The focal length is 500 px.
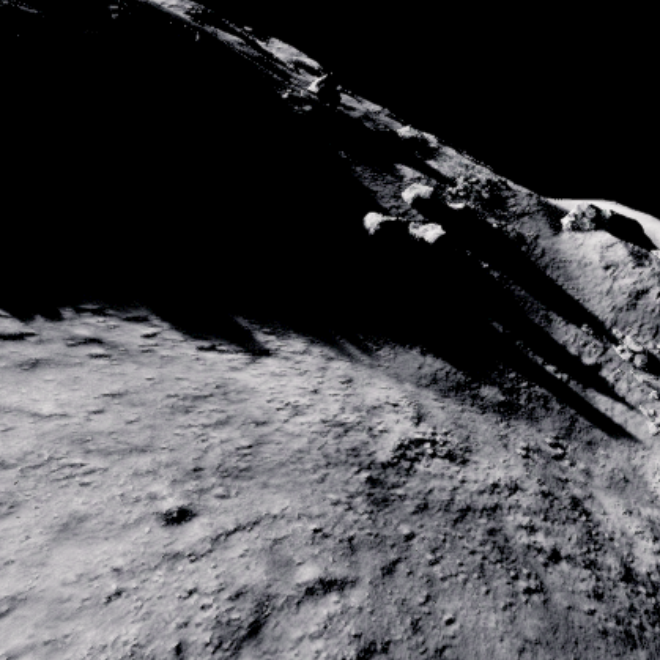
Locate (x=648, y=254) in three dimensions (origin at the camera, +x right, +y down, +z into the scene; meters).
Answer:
(29.54, -7.08, 45.36)

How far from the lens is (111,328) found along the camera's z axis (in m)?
16.1

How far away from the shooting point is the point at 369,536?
43.3 ft

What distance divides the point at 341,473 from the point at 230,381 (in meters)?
4.56

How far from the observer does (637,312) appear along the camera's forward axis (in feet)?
128

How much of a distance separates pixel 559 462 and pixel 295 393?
47.5ft

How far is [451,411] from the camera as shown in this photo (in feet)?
75.3

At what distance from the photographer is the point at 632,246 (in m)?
45.3

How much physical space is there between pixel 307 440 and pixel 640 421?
25122 mm

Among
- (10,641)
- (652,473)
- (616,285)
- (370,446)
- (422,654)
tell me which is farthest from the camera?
(616,285)

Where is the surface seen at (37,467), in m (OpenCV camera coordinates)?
(-5.96, 2.75, 10.78)

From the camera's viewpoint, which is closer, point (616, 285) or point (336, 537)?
point (336, 537)

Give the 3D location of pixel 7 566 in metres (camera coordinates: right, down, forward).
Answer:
(-5.34, 3.88, 8.95)

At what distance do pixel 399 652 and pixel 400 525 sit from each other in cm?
366

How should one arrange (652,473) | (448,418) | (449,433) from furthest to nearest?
1. (652,473)
2. (448,418)
3. (449,433)

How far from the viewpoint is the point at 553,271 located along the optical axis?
40553 millimetres

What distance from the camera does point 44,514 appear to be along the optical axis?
9.99 metres

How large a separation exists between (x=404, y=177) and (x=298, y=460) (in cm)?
3543

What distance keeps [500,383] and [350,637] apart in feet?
67.1

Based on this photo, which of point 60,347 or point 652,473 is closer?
point 60,347

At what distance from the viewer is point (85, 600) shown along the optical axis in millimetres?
8991

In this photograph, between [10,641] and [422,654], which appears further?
[422,654]

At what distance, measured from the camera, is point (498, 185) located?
47.8 m
